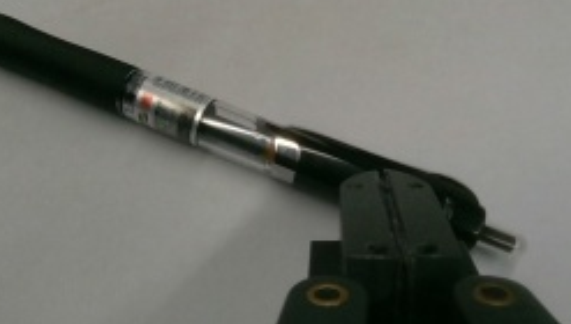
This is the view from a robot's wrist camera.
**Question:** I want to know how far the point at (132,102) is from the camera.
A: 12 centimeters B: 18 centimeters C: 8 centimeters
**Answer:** A

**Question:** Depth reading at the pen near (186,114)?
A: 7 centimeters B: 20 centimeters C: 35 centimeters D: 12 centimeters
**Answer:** D

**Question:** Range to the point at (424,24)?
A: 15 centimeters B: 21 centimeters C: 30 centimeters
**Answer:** A

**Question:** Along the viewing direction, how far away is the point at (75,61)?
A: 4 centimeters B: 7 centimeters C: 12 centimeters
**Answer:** C

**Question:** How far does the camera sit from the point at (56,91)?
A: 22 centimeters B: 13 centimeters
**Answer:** B

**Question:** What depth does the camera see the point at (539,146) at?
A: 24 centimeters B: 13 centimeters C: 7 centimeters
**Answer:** B

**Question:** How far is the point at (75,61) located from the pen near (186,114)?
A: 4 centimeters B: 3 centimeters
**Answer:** B

